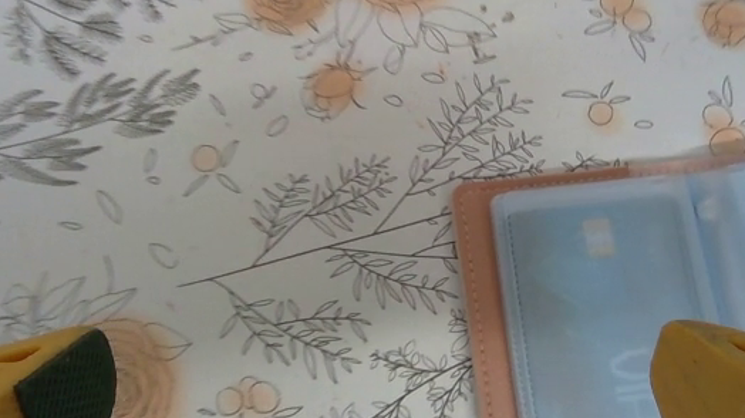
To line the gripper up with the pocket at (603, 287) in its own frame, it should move 6.7 cm to the right and 3.8 cm down.
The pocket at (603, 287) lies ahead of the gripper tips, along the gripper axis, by 6.3 cm.
